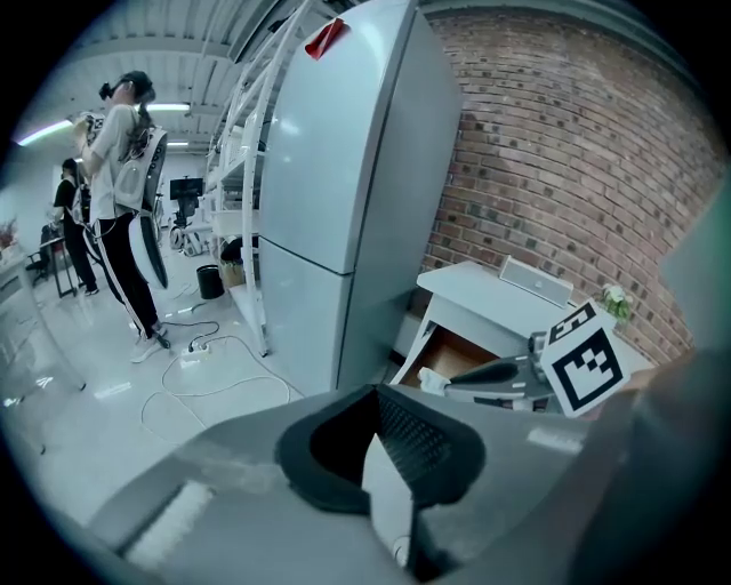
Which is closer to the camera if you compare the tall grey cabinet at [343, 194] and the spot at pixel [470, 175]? Closer: the tall grey cabinet at [343, 194]
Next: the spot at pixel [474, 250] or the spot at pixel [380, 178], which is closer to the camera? The spot at pixel [380, 178], it seems.
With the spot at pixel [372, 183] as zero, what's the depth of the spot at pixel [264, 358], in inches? 21 inches more distance.
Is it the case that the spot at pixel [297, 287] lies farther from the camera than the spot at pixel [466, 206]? No.
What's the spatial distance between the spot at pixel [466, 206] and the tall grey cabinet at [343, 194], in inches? 25 inches or so.
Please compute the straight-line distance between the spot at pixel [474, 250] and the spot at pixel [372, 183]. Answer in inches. 23 inches
